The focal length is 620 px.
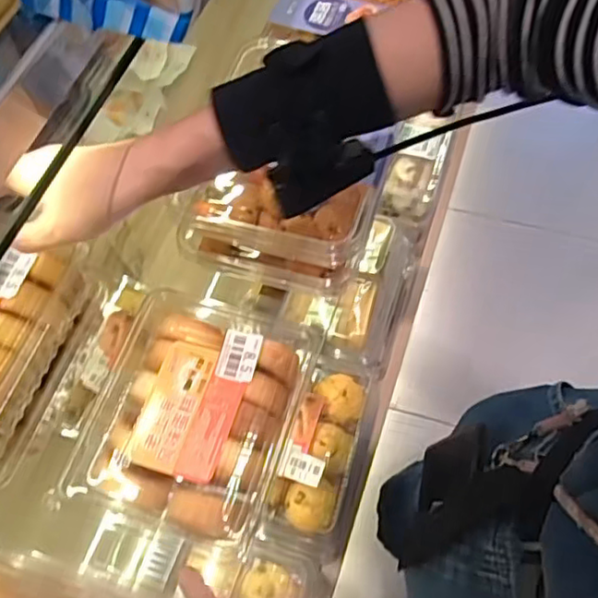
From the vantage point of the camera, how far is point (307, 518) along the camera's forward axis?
67.7 centimetres

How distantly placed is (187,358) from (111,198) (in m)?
0.174

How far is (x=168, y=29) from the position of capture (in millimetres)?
307

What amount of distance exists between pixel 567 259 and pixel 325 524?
132.3 cm

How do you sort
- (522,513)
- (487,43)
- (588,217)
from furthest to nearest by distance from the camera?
(588,217) > (522,513) > (487,43)

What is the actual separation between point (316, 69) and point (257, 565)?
497 mm

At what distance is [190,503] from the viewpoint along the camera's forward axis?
0.441m

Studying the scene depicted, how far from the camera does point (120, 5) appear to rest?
1.000ft

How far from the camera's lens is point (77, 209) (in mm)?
351

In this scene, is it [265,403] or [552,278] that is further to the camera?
[552,278]

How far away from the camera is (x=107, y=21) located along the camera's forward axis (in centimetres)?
31.3

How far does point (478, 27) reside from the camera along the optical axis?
319mm

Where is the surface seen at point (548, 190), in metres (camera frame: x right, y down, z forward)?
(0.653, -0.283, 1.609)

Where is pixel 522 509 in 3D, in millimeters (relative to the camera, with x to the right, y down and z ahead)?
(156, 147, 430)

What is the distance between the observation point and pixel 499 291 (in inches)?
70.23

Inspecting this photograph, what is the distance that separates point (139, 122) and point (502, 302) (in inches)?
45.16

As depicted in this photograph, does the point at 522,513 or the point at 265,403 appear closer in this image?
the point at 522,513

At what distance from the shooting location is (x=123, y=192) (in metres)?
0.350

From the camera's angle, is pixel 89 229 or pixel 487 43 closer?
pixel 487 43

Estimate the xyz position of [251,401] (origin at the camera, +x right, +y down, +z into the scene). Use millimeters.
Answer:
(-37, 80, 477)

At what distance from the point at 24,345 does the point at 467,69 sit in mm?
352

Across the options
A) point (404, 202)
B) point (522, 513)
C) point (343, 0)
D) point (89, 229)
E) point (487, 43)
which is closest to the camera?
point (487, 43)

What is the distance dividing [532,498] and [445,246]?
52.97 inches
